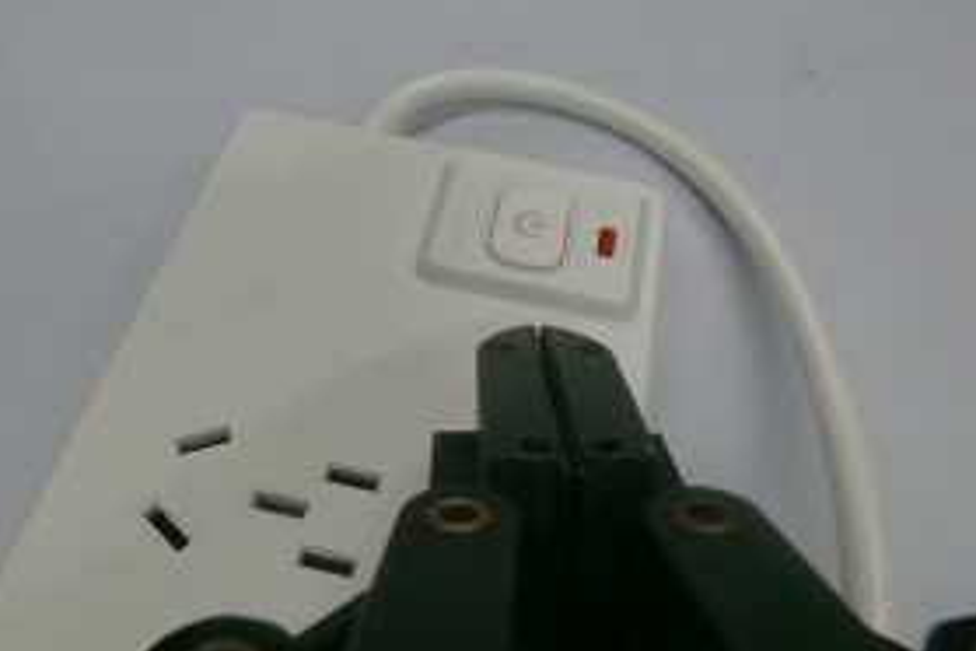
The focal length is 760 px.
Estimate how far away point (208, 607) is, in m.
0.102
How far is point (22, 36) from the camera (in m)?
0.193
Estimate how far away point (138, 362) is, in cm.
12.0
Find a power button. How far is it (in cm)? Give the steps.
Location: (533, 218)
Endpoints: (493, 220), (565, 233)
Size in pixels = √((565 − 493)² + (233 − 220)²) = 73 px
Real size ≈ 1.3 cm
Depth = focal length × real size / size in pixels = 760 × 1.3 / 73 = 13.5 cm
